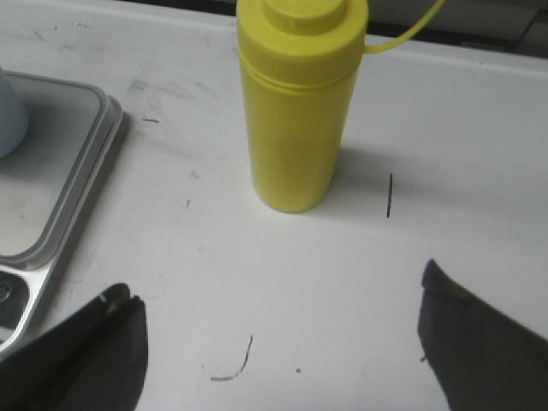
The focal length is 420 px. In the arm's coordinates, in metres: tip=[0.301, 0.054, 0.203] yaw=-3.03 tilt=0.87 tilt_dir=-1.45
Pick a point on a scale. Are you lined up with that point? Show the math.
Scale: pixel (52, 175)
Spot straight below the gripper: (287, 381)
Error right in the image ~ -0.159 m
Error up in the image ~ 0.131 m
Image right, in the arm's axes = (cos(yaw), sin(yaw)) = (cos(-3.03), sin(-3.03)) = (-0.994, -0.111)
Image up, in the arm's axes = (-sin(yaw), cos(yaw)) = (0.111, -0.994)
Move = error right * image right + error up * image up = -0.159 * (-0.994, -0.111) + 0.131 * (0.111, -0.994) = (0.173, -0.113) m
Target = tip + move = (0.301, 0.054) + (0.173, -0.113) = (0.474, -0.059) m
Length of the move = sqrt(0.173**2 + (-0.113)**2) = 0.207 m
Lined up (within 0.02 m)? 0.207 >= 0.02, so no
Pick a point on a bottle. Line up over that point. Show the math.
Bottle: pixel (301, 47)
Spot straight below the gripper: (287, 381)
Error right in the image ~ 0.012 m
Error up in the image ~ 0.112 m
Image right, in the arm's axes = (cos(yaw), sin(yaw)) = (cos(-3.03), sin(-3.03)) = (-0.994, -0.111)
Image up, in the arm's axes = (-sin(yaw), cos(yaw)) = (0.111, -0.994)
Move = error right * image right + error up * image up = 0.012 * (-0.994, -0.111) + 0.112 * (0.111, -0.994) = (0.001, -0.113) m
Target = tip + move = (0.301, 0.054) + (0.001, -0.113) = (0.302, -0.059) m
Length of the move = sqrt(0.001**2 + (-0.113)**2) = 0.113 m
Lined up before the move (within 0.02 m)? 0.113 >= 0.02, so no
